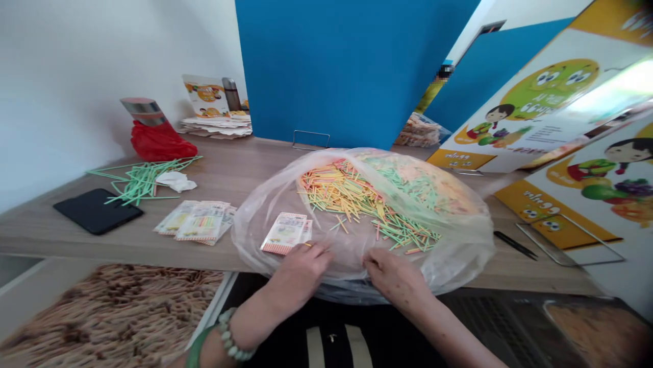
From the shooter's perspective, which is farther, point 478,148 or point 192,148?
point 478,148

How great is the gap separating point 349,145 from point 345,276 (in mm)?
604

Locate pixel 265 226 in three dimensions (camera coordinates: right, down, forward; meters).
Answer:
(-0.126, 0.130, 0.363)

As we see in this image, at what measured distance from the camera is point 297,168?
0.462 metres

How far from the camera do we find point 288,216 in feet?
1.238

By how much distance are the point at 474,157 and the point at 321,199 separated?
0.728 meters

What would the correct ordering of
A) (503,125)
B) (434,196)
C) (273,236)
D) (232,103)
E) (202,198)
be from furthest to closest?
(232,103), (503,125), (434,196), (202,198), (273,236)

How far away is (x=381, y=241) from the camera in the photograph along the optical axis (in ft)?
1.229

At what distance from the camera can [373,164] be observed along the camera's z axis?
1.643ft

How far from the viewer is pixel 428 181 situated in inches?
20.47

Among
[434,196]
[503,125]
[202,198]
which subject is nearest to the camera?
[202,198]

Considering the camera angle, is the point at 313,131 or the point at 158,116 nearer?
the point at 158,116

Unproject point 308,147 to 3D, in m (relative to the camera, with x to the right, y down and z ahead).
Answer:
(-0.057, -0.208, 0.696)

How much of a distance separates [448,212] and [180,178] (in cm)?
76.6

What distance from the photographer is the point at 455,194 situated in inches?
20.48

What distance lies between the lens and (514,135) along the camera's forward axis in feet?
1.896

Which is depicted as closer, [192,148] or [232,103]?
[192,148]

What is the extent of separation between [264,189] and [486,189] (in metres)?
1.121

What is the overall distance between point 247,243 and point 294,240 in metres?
0.095

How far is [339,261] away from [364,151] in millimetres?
487

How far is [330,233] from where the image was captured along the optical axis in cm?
37.3

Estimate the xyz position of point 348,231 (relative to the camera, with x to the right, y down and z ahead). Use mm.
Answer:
(64, 154, 383)

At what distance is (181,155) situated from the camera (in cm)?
48.5
